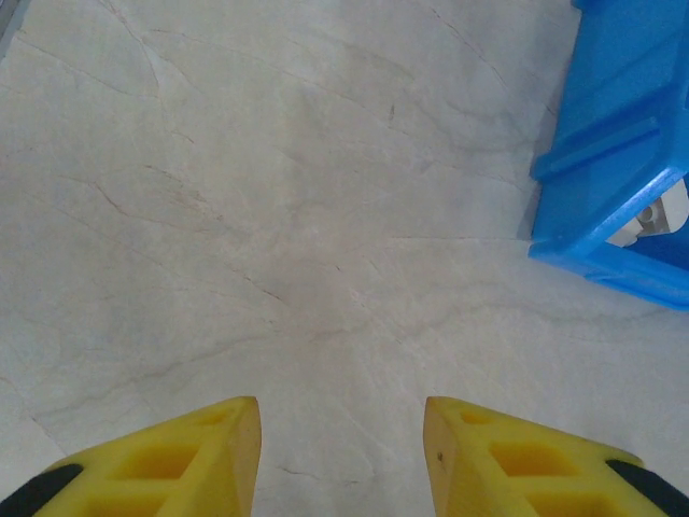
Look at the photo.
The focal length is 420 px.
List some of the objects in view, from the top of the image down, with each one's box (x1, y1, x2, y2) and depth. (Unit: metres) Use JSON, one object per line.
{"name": "blue plastic bin", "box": [530, 0, 689, 310], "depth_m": 0.208}
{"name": "white plastic part", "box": [607, 179, 689, 247], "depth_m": 0.265}

